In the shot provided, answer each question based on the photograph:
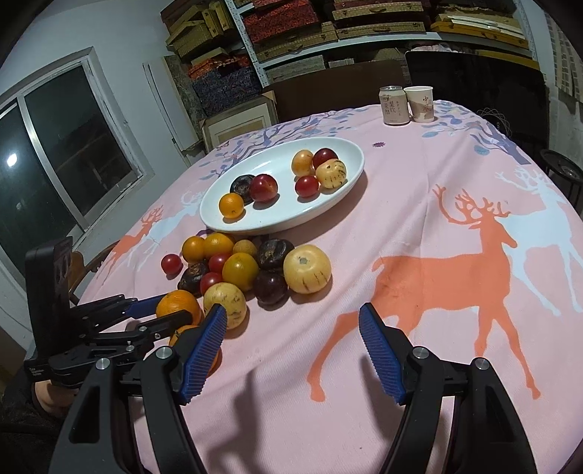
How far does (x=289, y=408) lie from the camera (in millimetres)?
125

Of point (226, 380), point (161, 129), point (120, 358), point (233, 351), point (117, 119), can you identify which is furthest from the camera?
point (161, 129)

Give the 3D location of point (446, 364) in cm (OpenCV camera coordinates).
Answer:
(6.1, 5.0, 6.5)

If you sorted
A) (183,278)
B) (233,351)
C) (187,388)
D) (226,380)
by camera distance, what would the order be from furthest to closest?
(183,278), (233,351), (226,380), (187,388)

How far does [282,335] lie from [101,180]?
1587 mm

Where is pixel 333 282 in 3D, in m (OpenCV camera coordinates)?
(0.036, 0.040, 0.196)

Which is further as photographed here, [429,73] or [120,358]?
[429,73]

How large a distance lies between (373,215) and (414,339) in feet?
0.48

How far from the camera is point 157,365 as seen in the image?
6.1cm

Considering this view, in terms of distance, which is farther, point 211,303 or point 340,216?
point 340,216

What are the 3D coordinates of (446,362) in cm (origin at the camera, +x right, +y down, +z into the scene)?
(6.2, 4.9, 6.6)

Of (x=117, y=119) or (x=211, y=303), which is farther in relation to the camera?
(x=117, y=119)

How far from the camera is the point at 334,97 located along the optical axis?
3.969ft

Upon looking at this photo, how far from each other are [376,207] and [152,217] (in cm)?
48.2

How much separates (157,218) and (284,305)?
40.8 cm

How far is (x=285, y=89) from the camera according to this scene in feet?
4.16

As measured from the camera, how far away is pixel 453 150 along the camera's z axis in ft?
0.91

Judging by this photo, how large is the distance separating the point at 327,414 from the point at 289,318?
0.09 metres

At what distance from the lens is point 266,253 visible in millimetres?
228

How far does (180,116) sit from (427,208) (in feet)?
6.00

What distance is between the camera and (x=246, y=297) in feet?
0.72

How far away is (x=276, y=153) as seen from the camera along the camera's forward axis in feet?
1.40

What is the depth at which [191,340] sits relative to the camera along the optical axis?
81 millimetres
